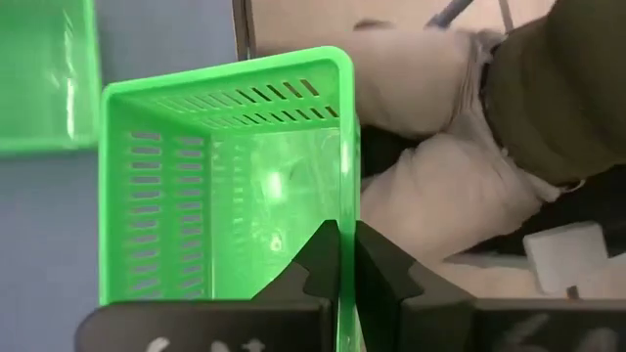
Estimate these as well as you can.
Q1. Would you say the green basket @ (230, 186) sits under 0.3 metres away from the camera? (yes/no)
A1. Yes

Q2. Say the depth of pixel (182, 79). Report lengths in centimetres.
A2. Around 12.7 centimetres

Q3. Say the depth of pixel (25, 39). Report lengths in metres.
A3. Around 0.267 metres

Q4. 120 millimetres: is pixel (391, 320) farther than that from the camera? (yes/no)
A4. No

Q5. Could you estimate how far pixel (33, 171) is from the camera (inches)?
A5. Around 10.2 inches

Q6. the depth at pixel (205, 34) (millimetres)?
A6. Around 327 millimetres

